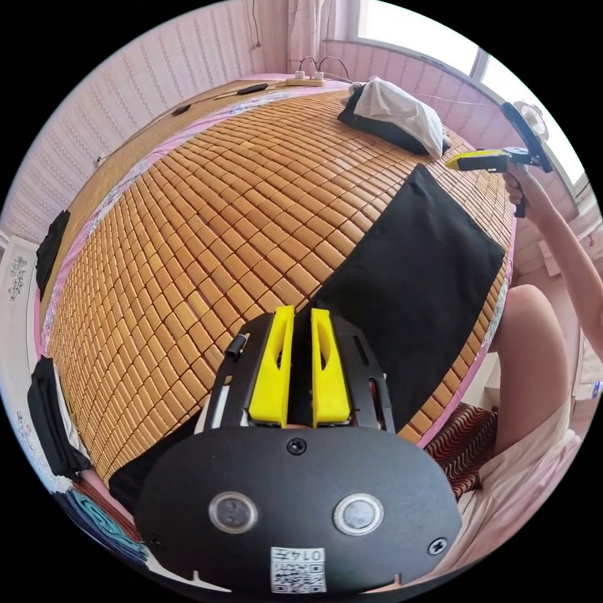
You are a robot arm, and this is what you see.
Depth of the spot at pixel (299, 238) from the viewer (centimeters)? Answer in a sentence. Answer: It's 26.4 cm away.
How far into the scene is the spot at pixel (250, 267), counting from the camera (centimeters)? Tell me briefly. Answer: Roughly 25.6 cm.
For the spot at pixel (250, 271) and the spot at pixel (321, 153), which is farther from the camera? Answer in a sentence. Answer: The spot at pixel (321, 153) is further away.
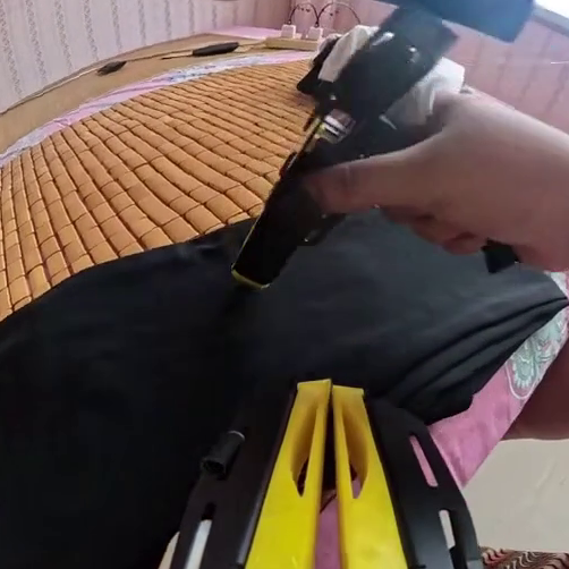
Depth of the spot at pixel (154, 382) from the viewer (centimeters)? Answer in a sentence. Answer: It's 22.7 cm away.
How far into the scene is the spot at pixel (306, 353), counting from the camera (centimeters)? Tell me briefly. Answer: Roughly 24.0 cm.
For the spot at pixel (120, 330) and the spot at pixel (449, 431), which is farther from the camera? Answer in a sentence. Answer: The spot at pixel (120, 330) is further away.
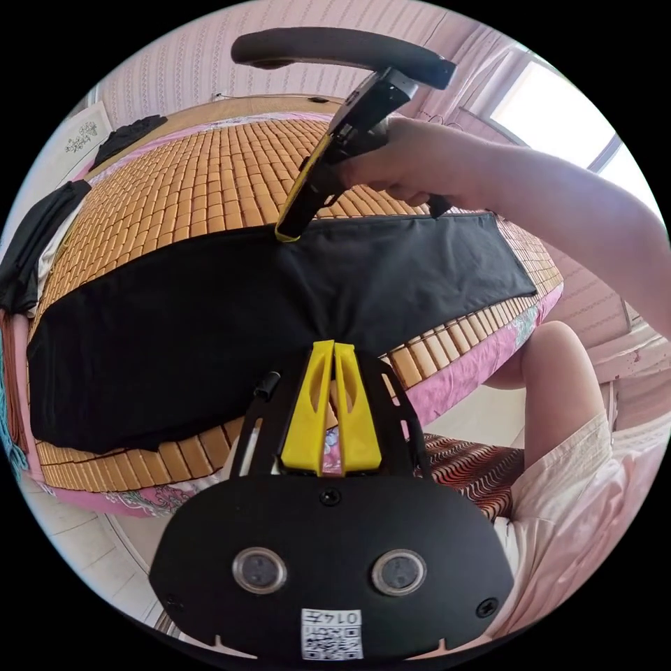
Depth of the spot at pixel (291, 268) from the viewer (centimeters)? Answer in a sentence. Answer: It's 22.4 cm away.
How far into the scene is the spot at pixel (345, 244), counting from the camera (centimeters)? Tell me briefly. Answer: Roughly 25.7 cm.
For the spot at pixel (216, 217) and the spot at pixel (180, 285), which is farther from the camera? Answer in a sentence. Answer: The spot at pixel (216, 217) is further away.
